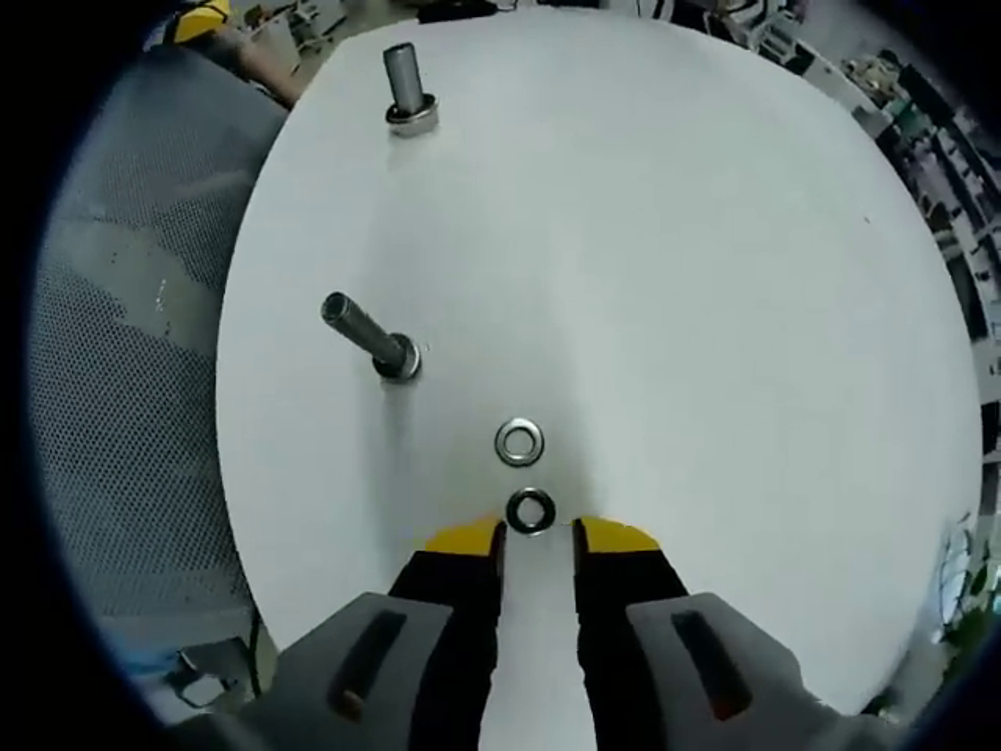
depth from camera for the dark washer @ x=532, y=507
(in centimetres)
12.8 cm
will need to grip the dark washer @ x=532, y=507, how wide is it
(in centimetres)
2.1 cm
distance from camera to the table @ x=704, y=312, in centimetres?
14.9 cm
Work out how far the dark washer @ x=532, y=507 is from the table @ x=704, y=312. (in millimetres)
126 mm
